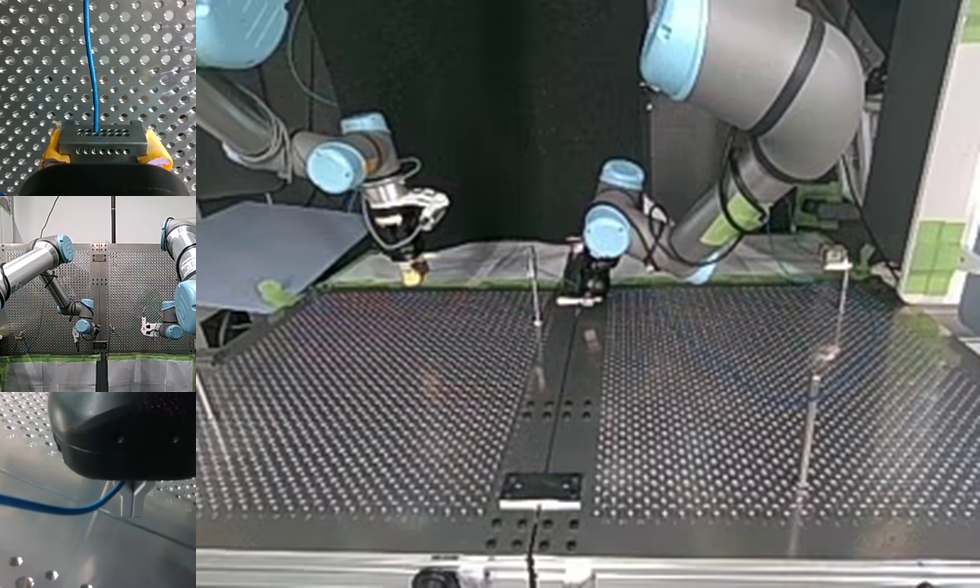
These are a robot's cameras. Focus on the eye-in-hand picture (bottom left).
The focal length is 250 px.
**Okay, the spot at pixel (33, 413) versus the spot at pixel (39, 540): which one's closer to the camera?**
The spot at pixel (39, 540)

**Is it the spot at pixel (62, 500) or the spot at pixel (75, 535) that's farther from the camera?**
The spot at pixel (62, 500)

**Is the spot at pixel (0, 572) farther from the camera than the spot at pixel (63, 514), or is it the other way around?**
The spot at pixel (63, 514)

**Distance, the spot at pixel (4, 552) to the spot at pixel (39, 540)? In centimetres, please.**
About 2.1 cm

